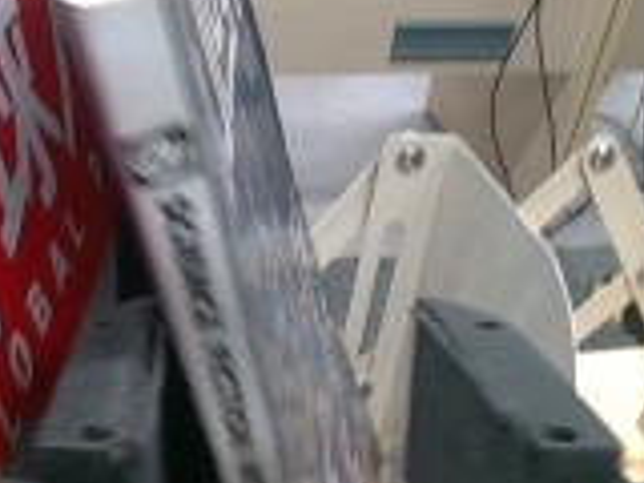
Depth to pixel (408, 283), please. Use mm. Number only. 308
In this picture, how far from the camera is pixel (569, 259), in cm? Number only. 180.2
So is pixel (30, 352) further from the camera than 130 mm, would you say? no
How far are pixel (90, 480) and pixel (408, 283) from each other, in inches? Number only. 9.7
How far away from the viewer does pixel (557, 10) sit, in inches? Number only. 62.5
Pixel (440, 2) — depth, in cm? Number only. 151.4
